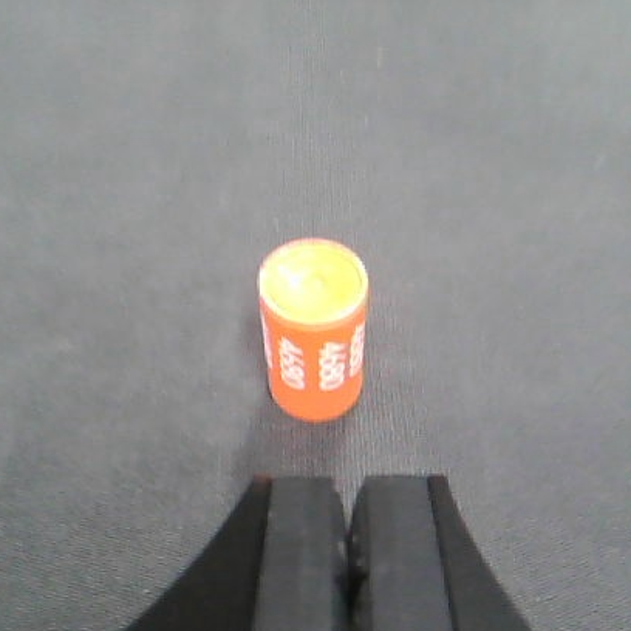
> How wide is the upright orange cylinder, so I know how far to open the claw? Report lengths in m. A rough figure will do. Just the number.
0.04
